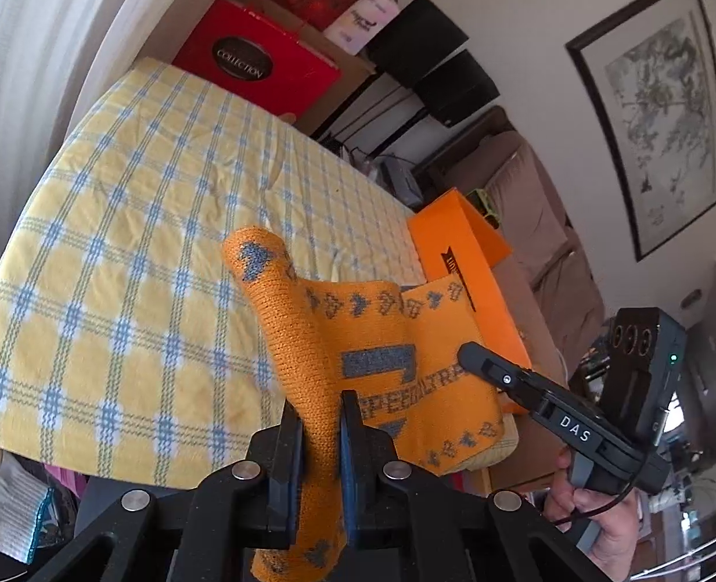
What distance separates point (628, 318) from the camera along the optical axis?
231 mm

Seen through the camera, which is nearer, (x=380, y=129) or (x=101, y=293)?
(x=101, y=293)

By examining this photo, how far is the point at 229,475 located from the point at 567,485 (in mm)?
258

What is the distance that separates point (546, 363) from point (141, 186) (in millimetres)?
616

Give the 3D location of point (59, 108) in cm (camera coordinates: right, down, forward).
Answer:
(-30.5, -20.2, 24.3)

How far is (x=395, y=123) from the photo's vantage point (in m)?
1.134

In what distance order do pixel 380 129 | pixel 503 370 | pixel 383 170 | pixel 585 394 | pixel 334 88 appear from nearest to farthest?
pixel 503 370 → pixel 334 88 → pixel 380 129 → pixel 383 170 → pixel 585 394

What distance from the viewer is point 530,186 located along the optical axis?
1151 millimetres

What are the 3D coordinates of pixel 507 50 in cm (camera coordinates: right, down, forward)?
(53.6, -82.4, 95.4)

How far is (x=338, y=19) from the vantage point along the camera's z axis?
594 millimetres

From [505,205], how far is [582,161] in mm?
654

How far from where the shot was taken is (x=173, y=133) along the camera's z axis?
0.262m

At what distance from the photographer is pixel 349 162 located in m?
0.842

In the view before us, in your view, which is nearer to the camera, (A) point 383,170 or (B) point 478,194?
(B) point 478,194

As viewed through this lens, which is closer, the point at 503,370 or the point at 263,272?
the point at 263,272

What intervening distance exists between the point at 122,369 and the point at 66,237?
87mm

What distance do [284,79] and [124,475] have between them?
0.646m

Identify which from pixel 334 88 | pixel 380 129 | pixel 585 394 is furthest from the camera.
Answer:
pixel 585 394

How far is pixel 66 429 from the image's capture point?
0.112 meters

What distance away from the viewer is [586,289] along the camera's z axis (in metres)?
1.668

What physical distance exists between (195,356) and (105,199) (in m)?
0.120

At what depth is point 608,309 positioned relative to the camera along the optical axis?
238.9 cm

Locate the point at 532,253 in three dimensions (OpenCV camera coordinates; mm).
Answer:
(691, -153, 1301)
